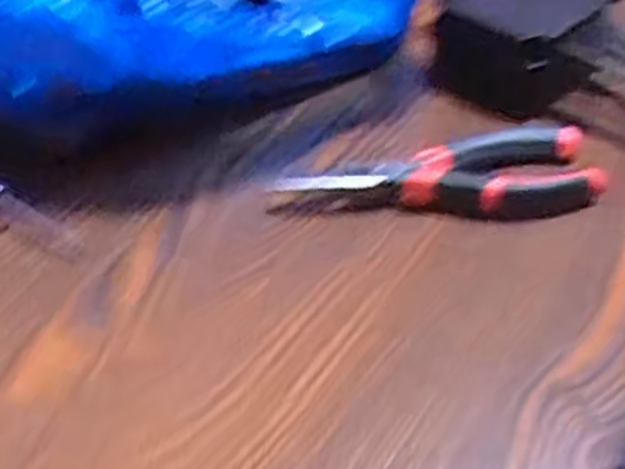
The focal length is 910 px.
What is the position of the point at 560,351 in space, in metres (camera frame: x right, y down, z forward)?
(0.105, 0.049, 0.375)

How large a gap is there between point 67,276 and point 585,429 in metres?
0.242

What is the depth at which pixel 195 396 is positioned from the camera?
0.377 m

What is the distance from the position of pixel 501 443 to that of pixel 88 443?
161mm

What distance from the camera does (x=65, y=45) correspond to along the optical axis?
446mm

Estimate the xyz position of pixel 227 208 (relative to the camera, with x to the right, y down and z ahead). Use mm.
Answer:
(-42, -13, 451)

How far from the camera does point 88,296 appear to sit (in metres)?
0.418

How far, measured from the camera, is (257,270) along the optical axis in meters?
0.425

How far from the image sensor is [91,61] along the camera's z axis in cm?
45.0

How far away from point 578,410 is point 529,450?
28 mm

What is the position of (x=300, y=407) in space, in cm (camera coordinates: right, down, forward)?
(-0.4, 7.0, 36.6)

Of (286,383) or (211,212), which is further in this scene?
(211,212)

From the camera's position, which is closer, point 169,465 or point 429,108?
point 169,465

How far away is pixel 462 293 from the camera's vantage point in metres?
0.400

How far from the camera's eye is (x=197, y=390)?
0.379m

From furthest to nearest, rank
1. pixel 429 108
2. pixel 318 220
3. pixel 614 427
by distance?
pixel 429 108 → pixel 318 220 → pixel 614 427

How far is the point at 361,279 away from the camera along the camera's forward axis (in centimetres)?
40.9

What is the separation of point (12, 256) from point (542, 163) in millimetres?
265

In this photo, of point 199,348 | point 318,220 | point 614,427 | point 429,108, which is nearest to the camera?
point 614,427

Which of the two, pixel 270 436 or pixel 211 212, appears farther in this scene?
pixel 211 212

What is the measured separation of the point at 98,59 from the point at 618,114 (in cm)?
26.7

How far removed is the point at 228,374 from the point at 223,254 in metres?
0.071

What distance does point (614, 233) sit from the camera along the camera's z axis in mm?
422
